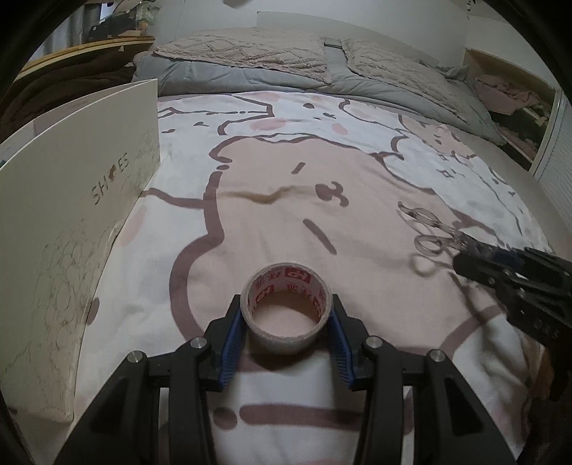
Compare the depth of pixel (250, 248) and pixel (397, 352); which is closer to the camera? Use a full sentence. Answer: Weighing pixel (250, 248) against pixel (397, 352) for camera distance, the nearer is pixel (397, 352).
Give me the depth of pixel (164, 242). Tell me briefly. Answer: The camera's distance to pixel (164, 242) comes out to 0.145 meters.
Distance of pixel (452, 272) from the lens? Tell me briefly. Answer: From the lens, pixel (452, 272) is about 0.141 meters away.
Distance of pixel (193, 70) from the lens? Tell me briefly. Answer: The distance between the lens and pixel (193, 70) is 0.532 meters.
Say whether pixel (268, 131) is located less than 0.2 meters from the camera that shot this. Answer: no
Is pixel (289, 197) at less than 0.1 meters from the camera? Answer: no
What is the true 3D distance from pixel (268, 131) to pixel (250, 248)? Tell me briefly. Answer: The distance separating pixel (268, 131) and pixel (250, 248) is roughly 0.246 meters.
